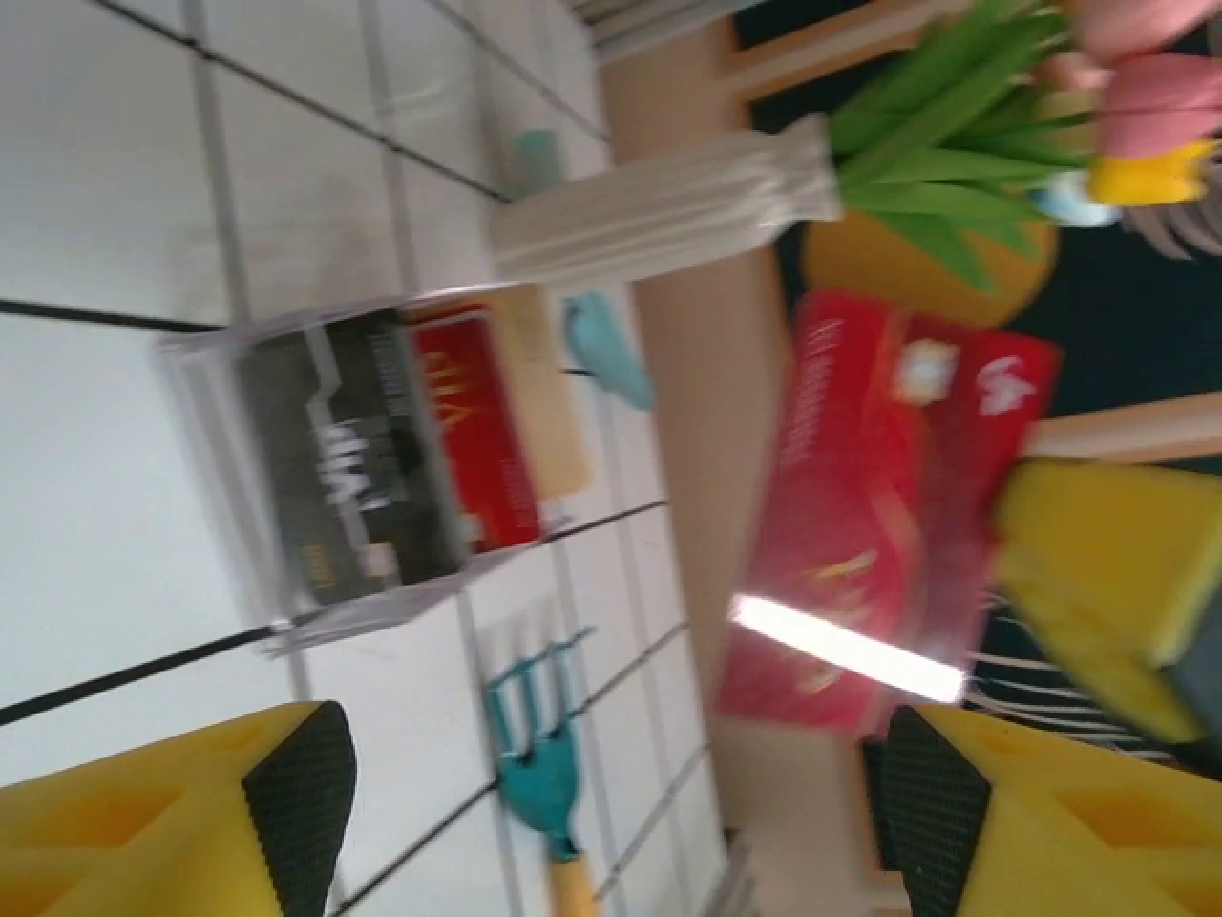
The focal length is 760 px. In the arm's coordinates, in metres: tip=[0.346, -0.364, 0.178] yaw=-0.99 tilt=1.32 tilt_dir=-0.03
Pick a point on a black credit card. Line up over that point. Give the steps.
Black credit card: pixel (363, 491)
Where the gripper would land: left of the image
Offset right in the image ≈ 0.084 m
Offset up in the image ≈ 0.091 m
Image right, in the arm's axes = (cos(yaw), sin(yaw)) = (cos(-0.99), sin(-0.99)) = (0.549, -0.836)
Image up, in the arm's axes = (-sin(yaw), cos(yaw)) = (0.836, 0.549)
Move = offset right · image right + offset up · image up = 0.084 · (0.549, -0.836) + 0.091 · (0.836, 0.549) = (0.122, -0.020) m
New position = tip + move = (0.346, -0.364) + (0.122, -0.020) = (0.468, -0.384) m
Length of the move = √(0.122² + (-0.020)²) = 0.124 m
Lined up to begin with (within 0.02 m)? 0.124 ≥ 0.02, so no
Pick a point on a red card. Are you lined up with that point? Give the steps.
Red card: pixel (493, 486)
Where the gripper would land: left of the image
Offset right in the image ≈ 0.121 m
Offset up in the image ≈ 0.104 m
Image right, in the arm's axes = (cos(yaw), sin(yaw)) = (cos(-0.99), sin(-0.99)) = (0.549, -0.836)
Image up, in the arm's axes = (-sin(yaw), cos(yaw)) = (0.836, 0.549)
Move = offset right · image right + offset up · image up = 0.121 · (0.549, -0.836) + 0.104 · (0.836, 0.549) = (0.153, -0.044) m
New position = tip + move = (0.346, -0.364) + (0.153, -0.044) = (0.499, -0.408) m
Length of the move = √(0.153² + (-0.044)²) = 0.159 m
Lined up (within 0.02 m)? 0.159 ≥ 0.02, so no
